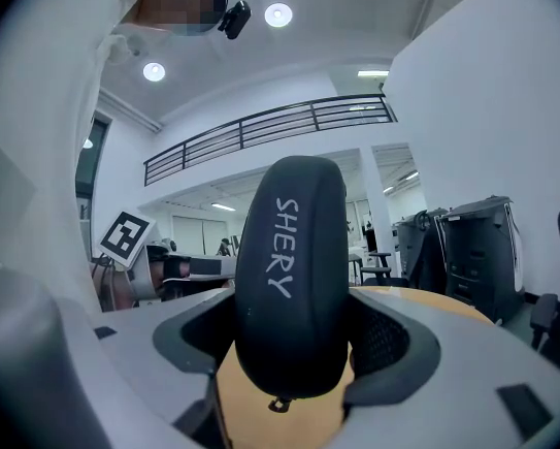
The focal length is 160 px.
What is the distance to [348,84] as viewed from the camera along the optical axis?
3120 mm

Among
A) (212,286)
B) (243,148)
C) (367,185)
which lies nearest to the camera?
(212,286)

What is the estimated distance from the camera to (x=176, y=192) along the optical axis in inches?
111.15

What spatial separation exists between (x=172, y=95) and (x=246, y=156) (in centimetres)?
261.1

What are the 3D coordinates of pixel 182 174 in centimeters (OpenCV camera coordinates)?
(-196.9, -94.6, 278.2)

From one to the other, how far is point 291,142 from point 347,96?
1.577 meters

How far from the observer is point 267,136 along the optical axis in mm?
2601

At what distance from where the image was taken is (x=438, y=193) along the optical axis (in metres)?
1.491

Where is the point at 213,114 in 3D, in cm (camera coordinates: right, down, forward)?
(-148.5, -234.4, 280.6)

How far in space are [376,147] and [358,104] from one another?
1.048 m

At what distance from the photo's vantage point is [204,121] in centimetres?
283.8

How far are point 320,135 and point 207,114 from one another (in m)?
2.544

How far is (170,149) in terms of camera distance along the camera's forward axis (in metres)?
2.923

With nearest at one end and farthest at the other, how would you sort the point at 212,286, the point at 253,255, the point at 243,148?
the point at 253,255 → the point at 212,286 → the point at 243,148

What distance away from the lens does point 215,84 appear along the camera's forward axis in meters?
2.592

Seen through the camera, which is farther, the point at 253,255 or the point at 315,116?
the point at 315,116

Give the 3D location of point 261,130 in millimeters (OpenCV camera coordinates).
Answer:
(-376, -1741, 2614)

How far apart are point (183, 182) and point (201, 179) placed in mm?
470

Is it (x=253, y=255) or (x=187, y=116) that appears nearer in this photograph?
(x=253, y=255)

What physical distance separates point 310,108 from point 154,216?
4390 mm

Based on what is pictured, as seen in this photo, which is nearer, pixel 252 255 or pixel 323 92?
pixel 252 255

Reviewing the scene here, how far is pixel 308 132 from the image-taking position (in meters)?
2.285

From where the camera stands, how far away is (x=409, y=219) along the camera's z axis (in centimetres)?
142.5
